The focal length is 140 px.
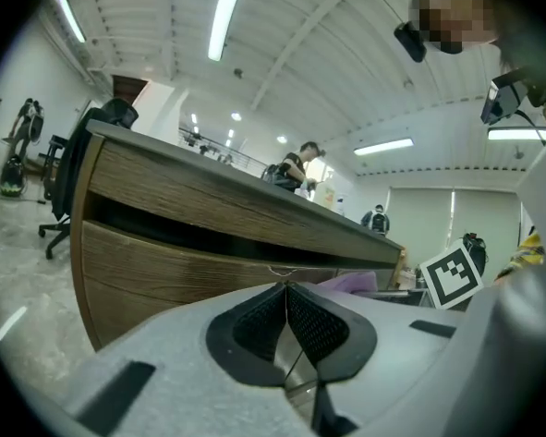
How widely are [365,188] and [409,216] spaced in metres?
1.561

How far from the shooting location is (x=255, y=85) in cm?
189.7

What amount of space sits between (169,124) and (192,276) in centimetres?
349.9

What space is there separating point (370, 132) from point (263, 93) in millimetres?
2091

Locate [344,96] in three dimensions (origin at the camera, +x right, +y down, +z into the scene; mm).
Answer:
(1096, -1929, 1591)

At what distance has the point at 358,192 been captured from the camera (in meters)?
3.918

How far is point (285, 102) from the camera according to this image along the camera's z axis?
2153mm

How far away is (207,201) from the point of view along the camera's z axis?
0.126 meters

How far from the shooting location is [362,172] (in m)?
3.702

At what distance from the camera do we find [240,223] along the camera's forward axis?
0.143 metres

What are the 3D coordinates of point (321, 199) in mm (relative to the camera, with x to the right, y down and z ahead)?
(243, -98, 676)

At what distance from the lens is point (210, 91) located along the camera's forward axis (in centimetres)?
205.8

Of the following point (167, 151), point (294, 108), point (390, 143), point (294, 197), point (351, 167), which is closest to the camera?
point (167, 151)

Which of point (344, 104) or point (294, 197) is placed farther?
point (344, 104)

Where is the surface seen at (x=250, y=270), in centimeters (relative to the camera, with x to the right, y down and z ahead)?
(-2.6, 6.1, 15.8)

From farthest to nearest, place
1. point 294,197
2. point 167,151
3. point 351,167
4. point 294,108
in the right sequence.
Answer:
point 351,167, point 294,108, point 294,197, point 167,151

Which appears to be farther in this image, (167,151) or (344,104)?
(344,104)

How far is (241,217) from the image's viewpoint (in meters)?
0.142

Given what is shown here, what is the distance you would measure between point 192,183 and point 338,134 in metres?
3.367

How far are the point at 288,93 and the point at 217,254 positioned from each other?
2879 millimetres

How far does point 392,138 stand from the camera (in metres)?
1.872

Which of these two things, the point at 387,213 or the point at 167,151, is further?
the point at 387,213

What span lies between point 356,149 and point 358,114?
0.722m
